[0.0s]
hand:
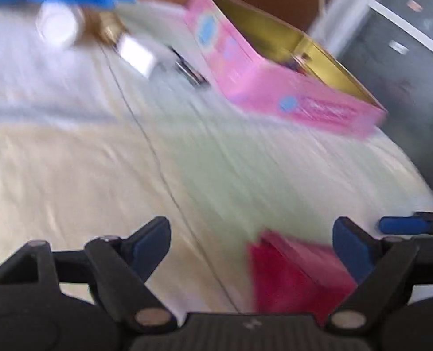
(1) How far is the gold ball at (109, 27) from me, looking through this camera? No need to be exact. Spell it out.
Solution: three hundred twenty-six millimetres
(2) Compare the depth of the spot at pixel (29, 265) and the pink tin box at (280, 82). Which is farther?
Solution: the pink tin box at (280, 82)
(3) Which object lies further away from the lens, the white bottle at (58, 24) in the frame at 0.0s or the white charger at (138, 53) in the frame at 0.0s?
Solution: the white charger
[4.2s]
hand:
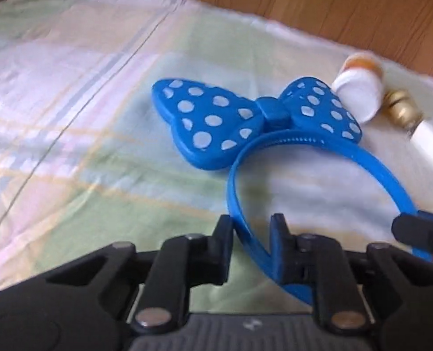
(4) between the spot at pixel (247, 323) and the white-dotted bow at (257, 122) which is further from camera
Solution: the white-dotted bow at (257, 122)
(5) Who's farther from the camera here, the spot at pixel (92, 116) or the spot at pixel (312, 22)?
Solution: the spot at pixel (312, 22)
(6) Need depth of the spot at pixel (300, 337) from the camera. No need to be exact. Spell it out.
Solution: fifty-seven millimetres
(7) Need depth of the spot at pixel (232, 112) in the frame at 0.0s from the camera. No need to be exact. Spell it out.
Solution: three hundred fifty millimetres
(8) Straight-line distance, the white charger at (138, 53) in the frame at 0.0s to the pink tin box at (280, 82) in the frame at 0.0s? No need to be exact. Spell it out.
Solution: one hundred sixty-one millimetres
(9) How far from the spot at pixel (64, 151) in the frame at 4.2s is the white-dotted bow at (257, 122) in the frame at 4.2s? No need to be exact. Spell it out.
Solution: one hundred twenty-five millimetres
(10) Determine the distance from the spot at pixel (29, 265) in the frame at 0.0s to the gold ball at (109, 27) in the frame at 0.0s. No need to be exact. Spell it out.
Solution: three hundred thirteen millimetres
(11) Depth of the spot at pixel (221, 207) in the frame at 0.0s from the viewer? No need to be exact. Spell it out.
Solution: two hundred thirty-one millimetres
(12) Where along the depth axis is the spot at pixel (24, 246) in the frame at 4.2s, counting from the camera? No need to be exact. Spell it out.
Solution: one hundred forty-three millimetres
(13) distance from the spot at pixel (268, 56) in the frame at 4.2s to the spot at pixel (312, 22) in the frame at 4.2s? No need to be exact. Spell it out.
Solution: one hundred eighty millimetres
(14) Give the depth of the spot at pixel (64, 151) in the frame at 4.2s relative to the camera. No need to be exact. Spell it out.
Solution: one hundred ninety-one millimetres
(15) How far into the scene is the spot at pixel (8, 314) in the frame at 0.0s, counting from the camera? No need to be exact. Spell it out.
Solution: fifty-eight millimetres
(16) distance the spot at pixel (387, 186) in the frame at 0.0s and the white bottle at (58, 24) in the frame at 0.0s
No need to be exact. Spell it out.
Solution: four hundred fifty-nine millimetres
